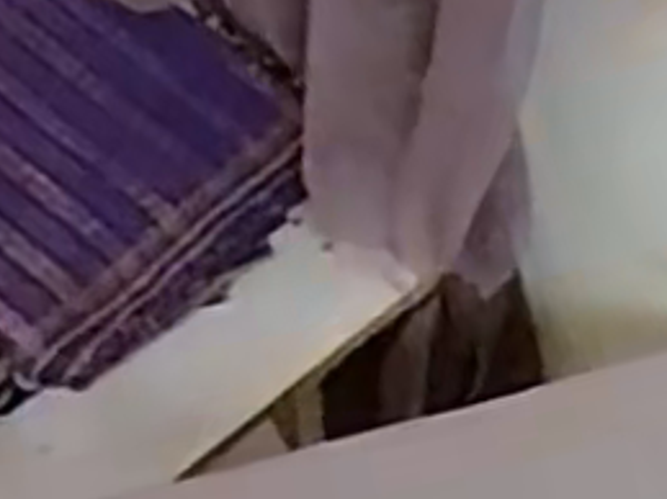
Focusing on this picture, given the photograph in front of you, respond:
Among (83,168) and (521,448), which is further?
(83,168)

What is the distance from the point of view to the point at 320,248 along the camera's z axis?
91.1 cm

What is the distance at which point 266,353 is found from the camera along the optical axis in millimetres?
872

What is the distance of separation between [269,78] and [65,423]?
0.22 m

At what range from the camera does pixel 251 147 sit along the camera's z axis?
0.90m

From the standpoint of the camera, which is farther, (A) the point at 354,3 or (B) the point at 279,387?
(B) the point at 279,387

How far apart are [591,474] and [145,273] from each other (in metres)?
0.26

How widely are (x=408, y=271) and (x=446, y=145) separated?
0.440 ft

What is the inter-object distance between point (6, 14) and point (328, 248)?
0.736 ft

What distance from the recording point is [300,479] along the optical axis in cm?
72.7

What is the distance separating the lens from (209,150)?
2.942 feet

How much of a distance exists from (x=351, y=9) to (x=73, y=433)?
265mm

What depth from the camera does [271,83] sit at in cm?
91.5

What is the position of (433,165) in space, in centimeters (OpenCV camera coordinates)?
(4.8, -4.0, 78.9)

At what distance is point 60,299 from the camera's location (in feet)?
2.85

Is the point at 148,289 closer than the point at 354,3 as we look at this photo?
No

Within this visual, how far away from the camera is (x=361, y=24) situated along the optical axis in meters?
0.77

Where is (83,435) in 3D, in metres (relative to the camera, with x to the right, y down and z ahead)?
(-0.128, 0.096, 0.858)

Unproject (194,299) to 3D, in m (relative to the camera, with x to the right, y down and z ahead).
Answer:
(-0.073, 0.027, 0.881)

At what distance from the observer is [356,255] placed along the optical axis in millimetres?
902

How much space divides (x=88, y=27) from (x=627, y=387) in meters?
0.39
